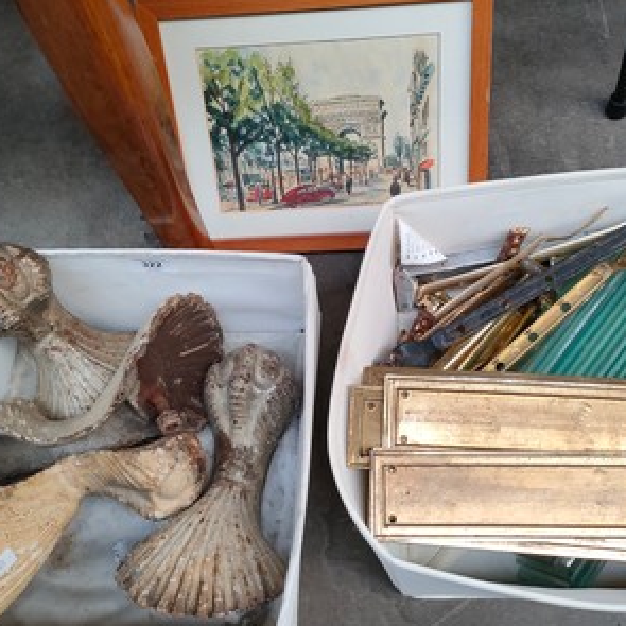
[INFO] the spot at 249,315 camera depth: 1.108 meters
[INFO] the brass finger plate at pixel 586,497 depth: 0.933 meters
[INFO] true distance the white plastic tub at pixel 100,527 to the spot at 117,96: 0.354 meters
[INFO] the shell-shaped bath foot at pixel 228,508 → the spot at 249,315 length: 0.175 meters
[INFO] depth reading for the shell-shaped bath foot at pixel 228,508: 1.002 meters
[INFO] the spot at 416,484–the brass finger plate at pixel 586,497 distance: 0.116 meters
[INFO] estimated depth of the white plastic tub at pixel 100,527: 1.069 meters
